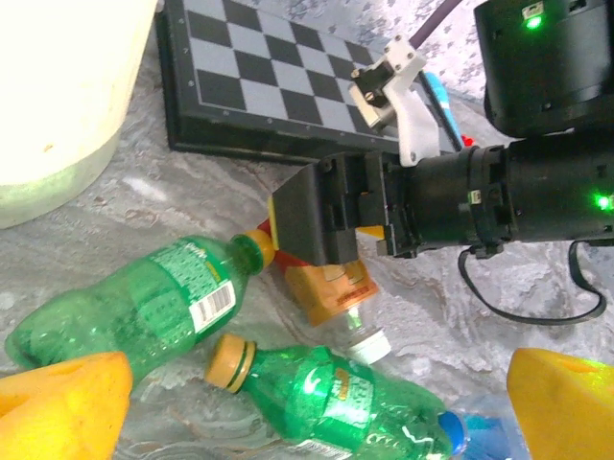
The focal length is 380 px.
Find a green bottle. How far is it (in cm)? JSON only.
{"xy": [174, 296], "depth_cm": 19.7}
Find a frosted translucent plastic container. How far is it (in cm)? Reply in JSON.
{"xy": [71, 52], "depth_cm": 15.2}
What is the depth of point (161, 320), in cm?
19.1
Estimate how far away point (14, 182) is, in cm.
19.3
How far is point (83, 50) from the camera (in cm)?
15.7
